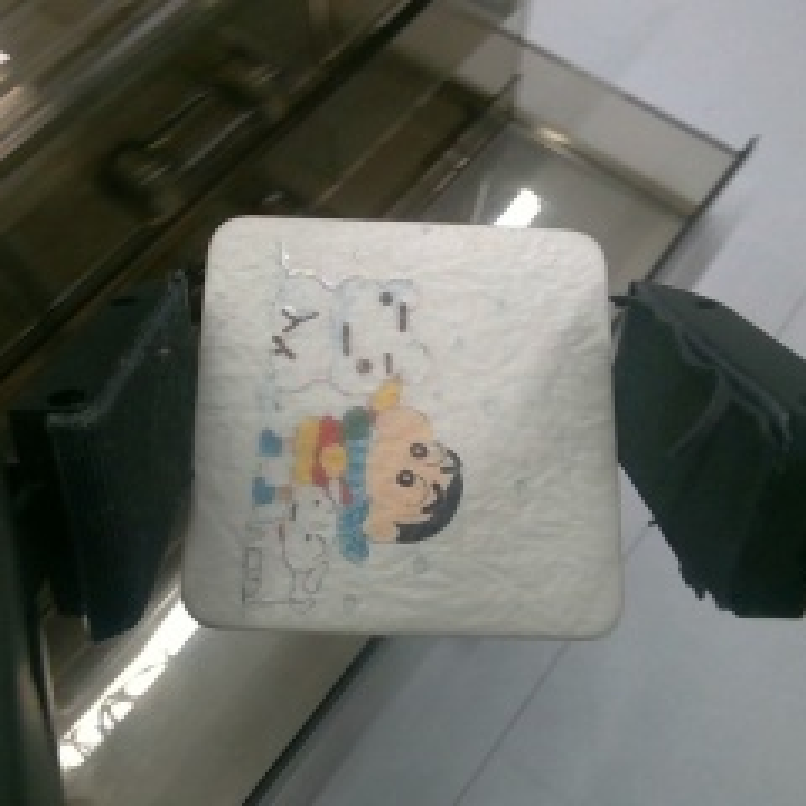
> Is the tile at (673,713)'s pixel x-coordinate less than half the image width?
No.
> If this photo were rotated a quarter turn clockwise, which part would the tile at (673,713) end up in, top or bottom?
Bottom.
